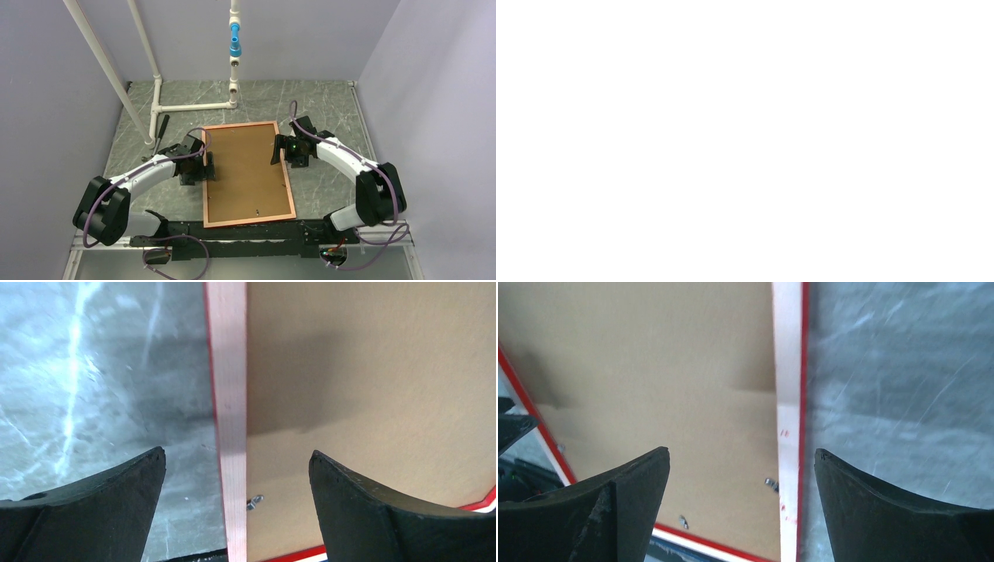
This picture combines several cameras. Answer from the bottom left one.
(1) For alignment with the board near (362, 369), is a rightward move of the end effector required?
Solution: yes
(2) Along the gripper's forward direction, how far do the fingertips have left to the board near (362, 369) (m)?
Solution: 0.042 m
